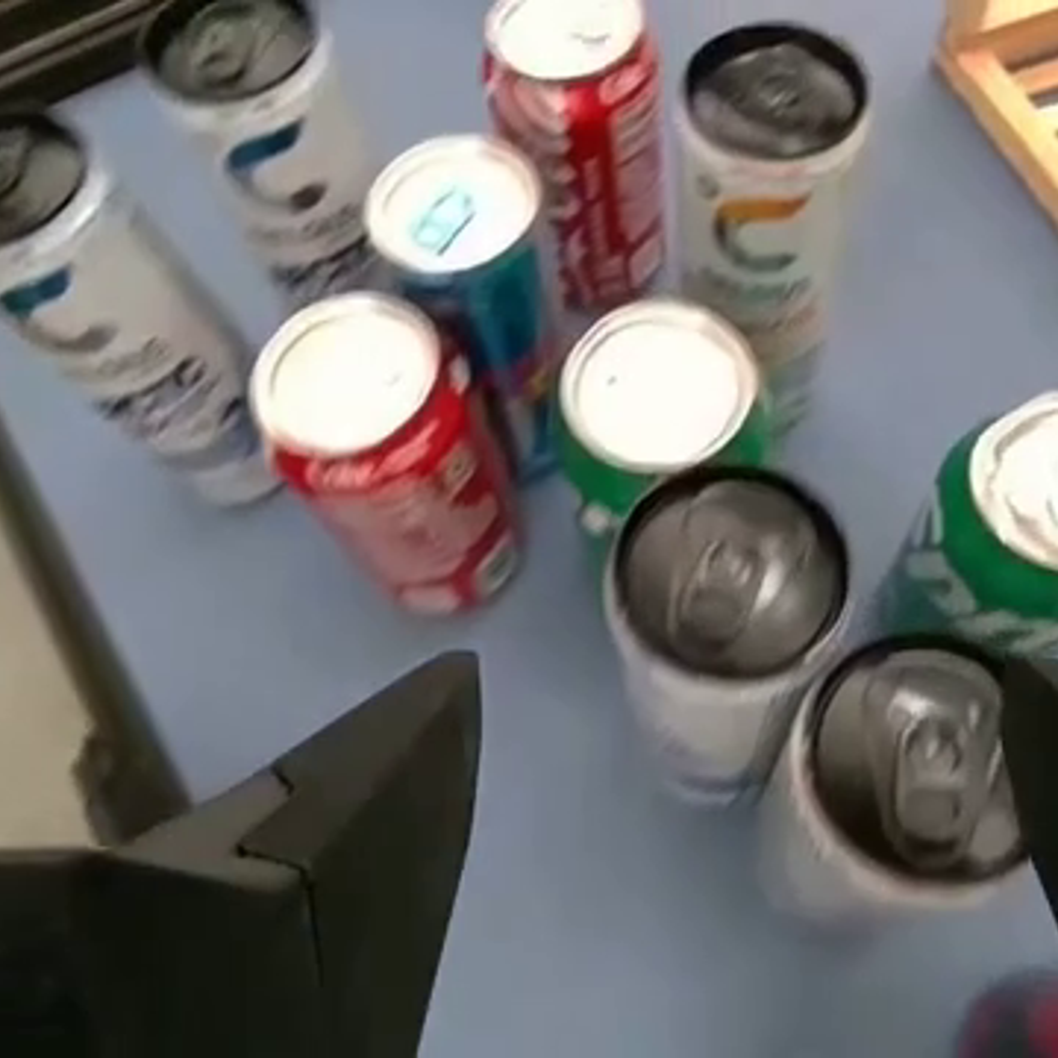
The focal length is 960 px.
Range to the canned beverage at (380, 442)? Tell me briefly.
0.268 m from the camera.
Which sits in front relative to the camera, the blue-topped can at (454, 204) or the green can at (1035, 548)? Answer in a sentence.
The green can sits closer.
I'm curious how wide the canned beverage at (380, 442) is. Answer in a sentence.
My estimate is 0.060 m.
